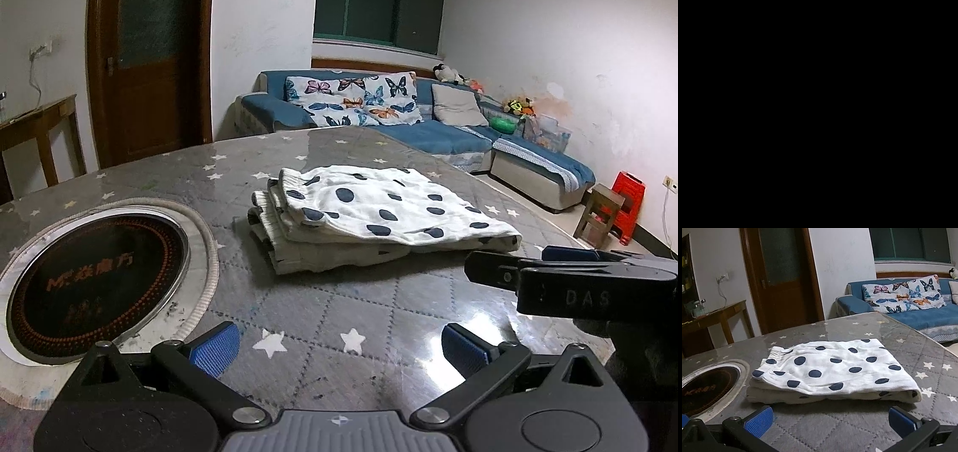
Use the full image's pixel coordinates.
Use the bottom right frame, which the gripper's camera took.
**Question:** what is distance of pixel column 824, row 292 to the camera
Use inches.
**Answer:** 88.7 inches

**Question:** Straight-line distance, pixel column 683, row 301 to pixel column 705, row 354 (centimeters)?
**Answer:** 241.0 centimeters

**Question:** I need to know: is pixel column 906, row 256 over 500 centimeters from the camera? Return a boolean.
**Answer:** false

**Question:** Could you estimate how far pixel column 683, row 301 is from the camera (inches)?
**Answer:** 86.6 inches

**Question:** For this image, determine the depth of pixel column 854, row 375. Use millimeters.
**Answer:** 257 millimeters

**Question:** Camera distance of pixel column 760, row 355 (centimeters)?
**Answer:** 48.9 centimeters

